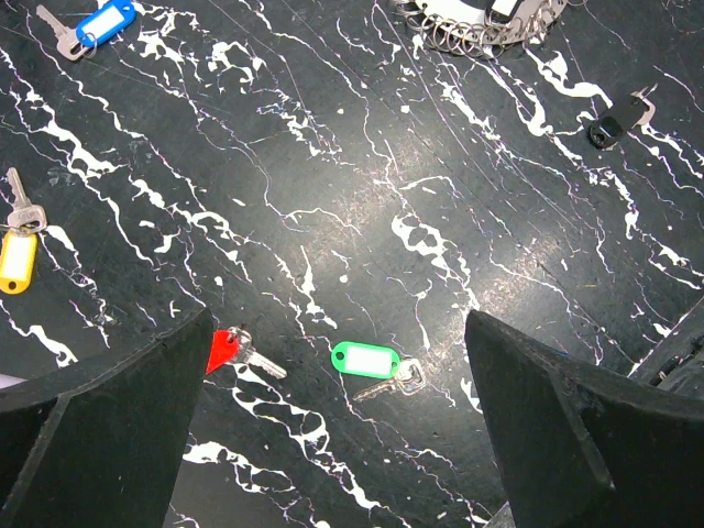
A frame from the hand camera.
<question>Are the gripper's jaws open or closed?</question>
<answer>Open</answer>
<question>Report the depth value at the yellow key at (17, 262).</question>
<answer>About 30.8 cm from the camera.</answer>
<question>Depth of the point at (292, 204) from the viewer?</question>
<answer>It's roughly 31.8 cm from the lens.</answer>
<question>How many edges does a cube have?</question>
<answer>A cube has 12 edges.</answer>
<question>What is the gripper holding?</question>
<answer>Nothing</answer>
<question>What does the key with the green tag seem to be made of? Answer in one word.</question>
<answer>Metal</answer>
